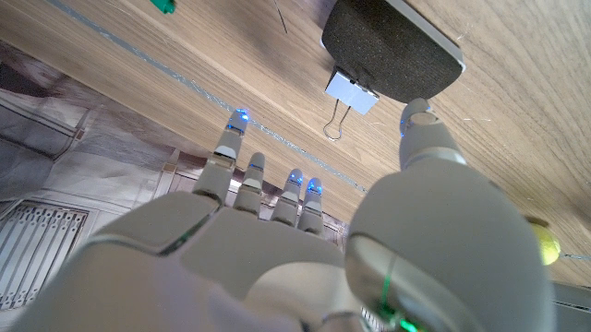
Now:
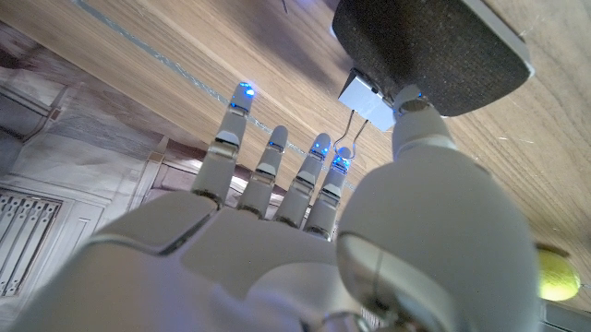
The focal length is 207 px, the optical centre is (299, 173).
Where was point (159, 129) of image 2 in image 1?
[170, 143]
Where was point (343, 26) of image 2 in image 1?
[329, 39]
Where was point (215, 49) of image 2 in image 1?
[227, 66]
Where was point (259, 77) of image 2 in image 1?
[265, 86]
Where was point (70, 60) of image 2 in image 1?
[92, 86]
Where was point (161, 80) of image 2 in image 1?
[176, 97]
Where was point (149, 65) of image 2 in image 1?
[166, 85]
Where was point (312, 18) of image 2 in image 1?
[307, 36]
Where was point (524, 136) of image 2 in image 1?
[482, 115]
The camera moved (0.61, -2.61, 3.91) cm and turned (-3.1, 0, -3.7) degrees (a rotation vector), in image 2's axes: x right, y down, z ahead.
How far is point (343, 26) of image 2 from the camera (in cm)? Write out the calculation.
Same point in image 1: (329, 39)
Lens distortion: small, but non-square pixels can throw off triangulation
Estimated depth ≈ 12.4 cm
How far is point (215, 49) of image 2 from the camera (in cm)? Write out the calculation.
Same point in image 1: (227, 66)
Lens distortion: small, but non-square pixels can throw off triangulation
Estimated depth ≈ 22.9 cm
